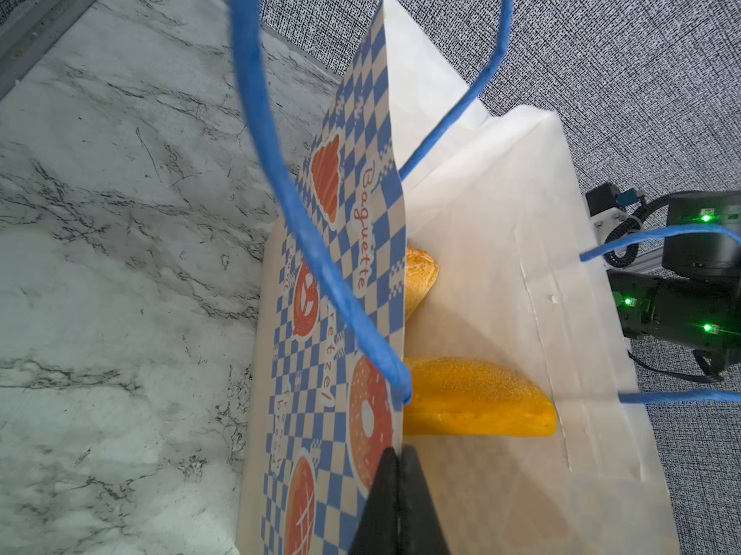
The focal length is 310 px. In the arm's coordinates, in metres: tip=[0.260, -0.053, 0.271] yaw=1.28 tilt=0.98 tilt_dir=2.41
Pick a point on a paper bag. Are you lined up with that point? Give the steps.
Paper bag: at (567, 494)
Where the gripper would land, going straight down: (314, 449)
Error right in the picture ≈ 0.122 m
Error up in the picture ≈ -0.023 m
Picture right, in the arm's axes = (cos(yaw), sin(yaw)) = (cos(1.28), sin(1.28)) = (0.287, 0.958)
Picture up, in the arm's axes = (-sin(yaw), cos(yaw)) = (-0.958, 0.287)
Move = error right × picture right + error up × picture up = 0.122 × (0.287, 0.958) + (-0.023) × (-0.958, 0.287) = (0.057, 0.110) m
New position = tip + move = (0.260, -0.053) + (0.057, 0.110) = (0.317, 0.057) m
Length of the move = √(0.057² + 0.110²) = 0.124 m
Lined up (within 0.02 m)? 0.124 ≥ 0.02, so no
